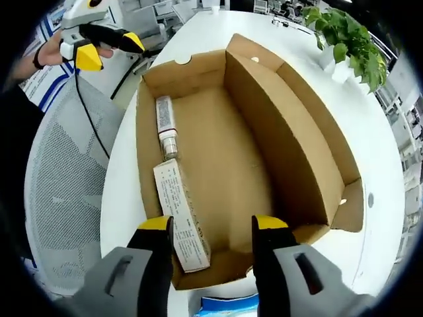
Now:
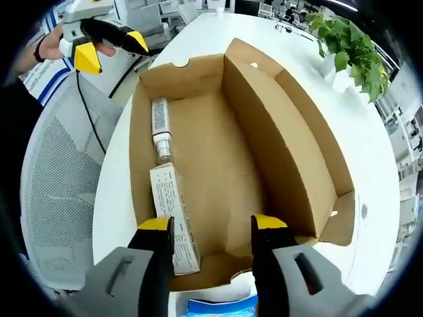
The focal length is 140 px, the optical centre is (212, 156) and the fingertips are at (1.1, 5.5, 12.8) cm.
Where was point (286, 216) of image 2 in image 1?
[297, 205]
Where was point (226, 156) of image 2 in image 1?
[232, 150]
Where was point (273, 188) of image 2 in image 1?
[282, 179]
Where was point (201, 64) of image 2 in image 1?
[203, 60]
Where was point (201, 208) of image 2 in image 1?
[209, 203]
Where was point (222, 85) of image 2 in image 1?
[224, 80]
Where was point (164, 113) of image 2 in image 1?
[168, 111]
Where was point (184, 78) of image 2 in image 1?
[187, 75]
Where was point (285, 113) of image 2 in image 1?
[289, 104]
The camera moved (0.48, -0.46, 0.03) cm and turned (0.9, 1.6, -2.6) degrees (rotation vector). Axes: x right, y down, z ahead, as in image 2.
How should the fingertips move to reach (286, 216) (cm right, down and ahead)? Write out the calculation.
Same point in image 1: (297, 205)
Lens distortion: too large to triangulate
Estimated depth ≈ 13.8 cm
Right of the camera ≈ 8.9 cm
Down from the camera ≈ 7.2 cm
Offset = (right, down, depth) − fingertips = (8.9, 7.2, 13.8) − (1.1, 5.5, 12.8) = (7.8, 1.7, 1.0) cm
Between the fingers? no
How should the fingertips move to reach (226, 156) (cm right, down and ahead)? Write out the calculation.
Same point in image 1: (232, 150)
Lens distortion: small
With the camera's turn undone = (232, 150) rotated by (-0.9, -1.6, 2.6) degrees = (228, 153)
Parallax in y = 153 − 156 = -3 px, too small to triangulate
Estimated depth ≈ 21.3 cm
Right of the camera = (x − centre x) × depth / focal length = (226 − 212) × 21.3 / 140 = 2.1 cm
Down from the camera = (y − centre y) × depth / focal length = (156 − 156) × 21.3 / 140 = 0.0 cm
Offset = (right, down, depth) − fingertips = (2.1, 0.0, 21.3) − (1.1, 5.5, 12.8) = (1.0, -5.5, 8.5) cm
Between the fingers? no
